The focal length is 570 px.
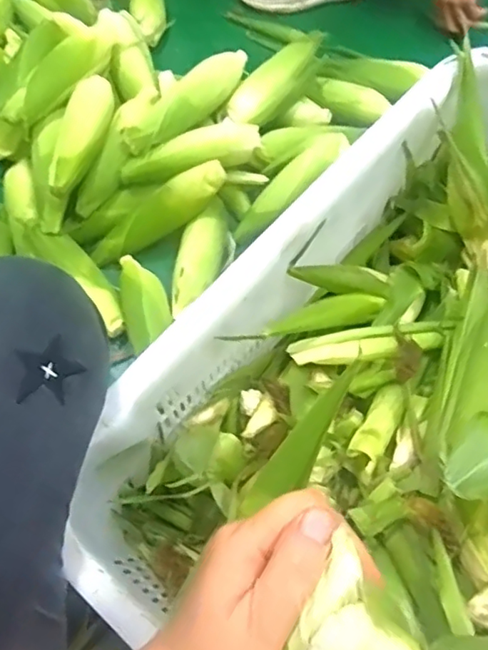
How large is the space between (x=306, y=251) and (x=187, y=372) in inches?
6.91

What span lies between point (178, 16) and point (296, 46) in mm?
329

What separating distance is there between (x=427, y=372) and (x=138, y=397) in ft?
0.988

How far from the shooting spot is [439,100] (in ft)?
2.004

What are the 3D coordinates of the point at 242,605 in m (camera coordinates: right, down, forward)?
(-0.001, 0.119, 0.242)

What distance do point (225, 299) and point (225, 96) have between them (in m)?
0.538

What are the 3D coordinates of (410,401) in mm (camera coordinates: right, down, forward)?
(166, 76, 569)

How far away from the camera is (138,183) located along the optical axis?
89.7cm

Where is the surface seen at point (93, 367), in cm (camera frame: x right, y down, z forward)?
(-11.0, 3.1, 41.8)

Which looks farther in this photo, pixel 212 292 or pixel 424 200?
pixel 424 200

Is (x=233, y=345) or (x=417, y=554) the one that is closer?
(x=417, y=554)

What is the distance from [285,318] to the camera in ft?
1.908

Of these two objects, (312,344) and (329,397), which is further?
(312,344)

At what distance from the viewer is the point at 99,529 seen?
1.625 ft

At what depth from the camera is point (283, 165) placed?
0.933m

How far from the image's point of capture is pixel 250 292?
538mm

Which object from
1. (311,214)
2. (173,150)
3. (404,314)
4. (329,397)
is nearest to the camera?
(329,397)

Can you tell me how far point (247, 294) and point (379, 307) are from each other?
19.4cm

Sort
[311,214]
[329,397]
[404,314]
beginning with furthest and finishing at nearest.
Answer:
[404,314] > [311,214] > [329,397]

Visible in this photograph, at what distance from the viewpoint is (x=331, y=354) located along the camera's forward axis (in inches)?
23.60

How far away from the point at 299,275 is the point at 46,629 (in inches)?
15.15

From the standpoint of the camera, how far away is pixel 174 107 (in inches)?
34.93

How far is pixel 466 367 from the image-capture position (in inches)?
21.90
